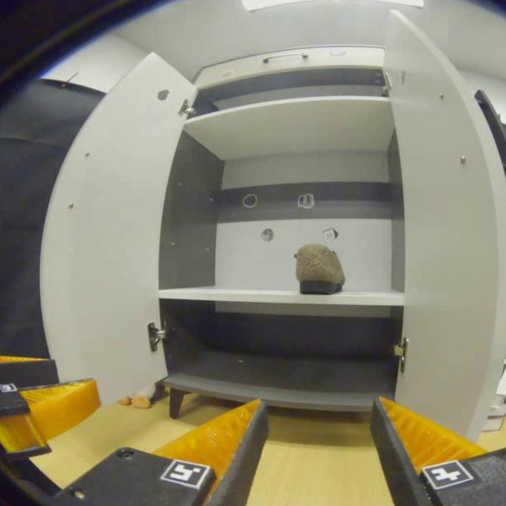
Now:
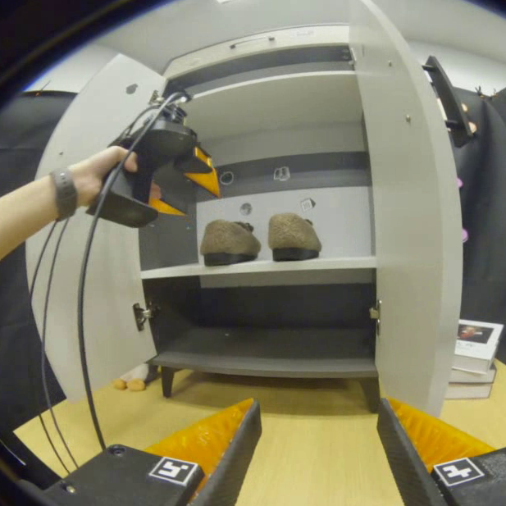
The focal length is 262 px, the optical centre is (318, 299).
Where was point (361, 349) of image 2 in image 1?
[380, 384]
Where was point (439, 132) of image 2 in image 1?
[498, 177]
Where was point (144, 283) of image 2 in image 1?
[161, 302]
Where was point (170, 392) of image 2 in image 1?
[177, 413]
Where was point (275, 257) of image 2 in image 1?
[302, 289]
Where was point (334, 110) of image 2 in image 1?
[362, 137]
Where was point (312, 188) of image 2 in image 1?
[335, 218]
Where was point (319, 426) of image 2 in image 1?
[332, 458]
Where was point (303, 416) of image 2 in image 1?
[316, 447]
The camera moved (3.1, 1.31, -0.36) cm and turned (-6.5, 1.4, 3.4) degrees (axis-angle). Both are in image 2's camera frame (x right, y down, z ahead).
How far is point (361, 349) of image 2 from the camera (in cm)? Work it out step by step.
In image 1: (380, 384)
Lens distortion: too large to triangulate
Estimated depth: about 48.8 cm
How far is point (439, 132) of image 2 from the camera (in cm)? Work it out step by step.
In image 1: (498, 177)
Lens distortion: too large to triangulate
Estimated depth: about 12.9 cm
